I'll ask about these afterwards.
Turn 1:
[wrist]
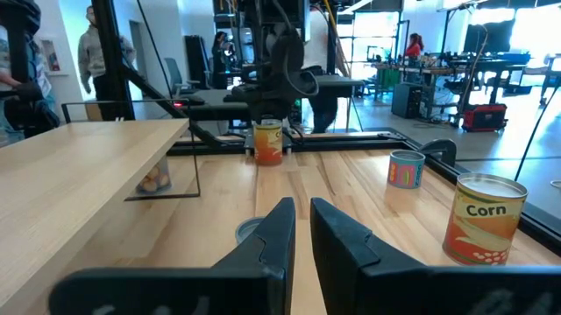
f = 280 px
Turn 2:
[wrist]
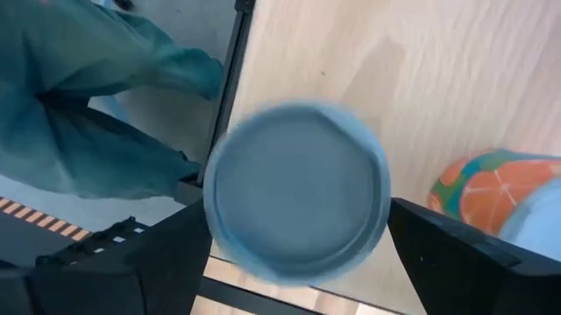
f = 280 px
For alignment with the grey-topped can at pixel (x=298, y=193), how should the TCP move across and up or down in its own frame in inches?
0.1 in to the left / 0.3 in up
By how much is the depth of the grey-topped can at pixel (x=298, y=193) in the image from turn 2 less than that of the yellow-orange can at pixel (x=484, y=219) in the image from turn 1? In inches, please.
8.4 in
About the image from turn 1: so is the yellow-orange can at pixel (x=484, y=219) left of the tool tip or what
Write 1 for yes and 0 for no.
0
